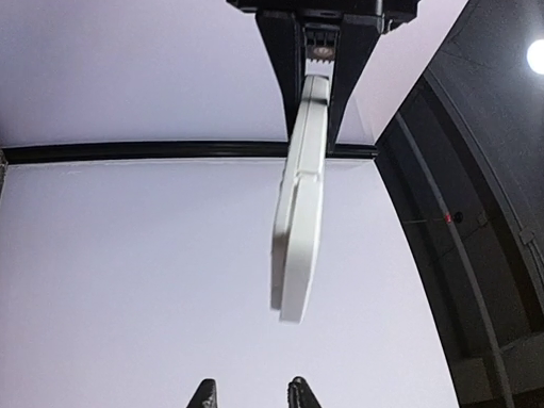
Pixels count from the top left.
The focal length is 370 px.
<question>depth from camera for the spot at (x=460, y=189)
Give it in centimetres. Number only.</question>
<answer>255.6</answer>
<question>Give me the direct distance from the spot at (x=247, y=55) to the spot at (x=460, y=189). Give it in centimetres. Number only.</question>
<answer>242.1</answer>
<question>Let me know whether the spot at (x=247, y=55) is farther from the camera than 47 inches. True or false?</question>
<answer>False.</answer>
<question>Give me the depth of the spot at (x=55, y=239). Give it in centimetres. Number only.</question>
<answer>63.5</answer>
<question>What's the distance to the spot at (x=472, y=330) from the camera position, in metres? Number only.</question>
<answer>2.295</answer>
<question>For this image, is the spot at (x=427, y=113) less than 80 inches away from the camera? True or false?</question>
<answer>False.</answer>
